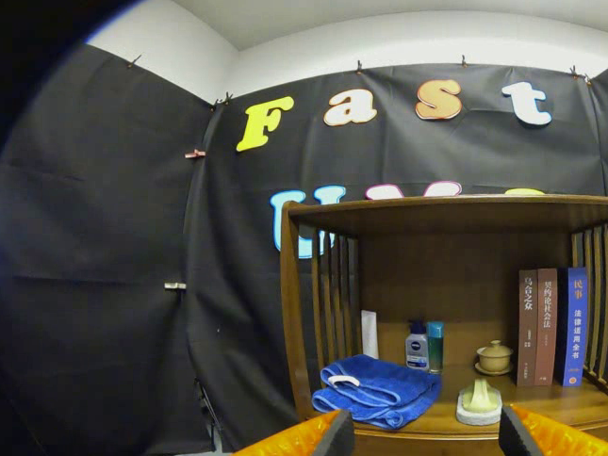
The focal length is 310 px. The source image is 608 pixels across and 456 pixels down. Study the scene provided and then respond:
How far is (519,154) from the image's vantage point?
0.919m

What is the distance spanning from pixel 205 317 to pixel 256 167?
2.548 feet

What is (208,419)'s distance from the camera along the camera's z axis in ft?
4.002

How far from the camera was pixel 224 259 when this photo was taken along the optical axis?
1338 mm

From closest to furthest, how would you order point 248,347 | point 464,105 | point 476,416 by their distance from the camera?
point 476,416 < point 464,105 < point 248,347

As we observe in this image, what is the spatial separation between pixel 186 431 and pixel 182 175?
136.8cm

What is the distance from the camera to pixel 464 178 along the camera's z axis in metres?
0.992

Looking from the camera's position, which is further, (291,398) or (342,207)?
(291,398)

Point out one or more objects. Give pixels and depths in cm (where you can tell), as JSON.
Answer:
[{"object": "wooden cabinet", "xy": [465, 375], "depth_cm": 52.4}, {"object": "folded blue towel", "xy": [377, 391], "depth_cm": 41.6}, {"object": "white tube", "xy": [369, 334], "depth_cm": 65.4}, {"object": "top shelf", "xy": [466, 212]}, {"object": "desk", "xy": [570, 403], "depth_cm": 27.5}]

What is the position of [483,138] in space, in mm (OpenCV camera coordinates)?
(627, -421, 990)

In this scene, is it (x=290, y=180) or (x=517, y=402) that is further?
(x=290, y=180)

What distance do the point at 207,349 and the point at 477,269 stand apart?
1176 mm

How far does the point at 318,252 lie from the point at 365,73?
1161 millimetres

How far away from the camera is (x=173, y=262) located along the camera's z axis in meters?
1.324

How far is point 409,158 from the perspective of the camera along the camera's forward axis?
1.095 metres

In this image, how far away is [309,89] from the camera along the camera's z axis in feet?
4.540

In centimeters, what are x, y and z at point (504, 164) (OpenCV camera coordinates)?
(69.2, -30.2, 93.7)

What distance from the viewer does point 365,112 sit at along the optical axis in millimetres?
1220
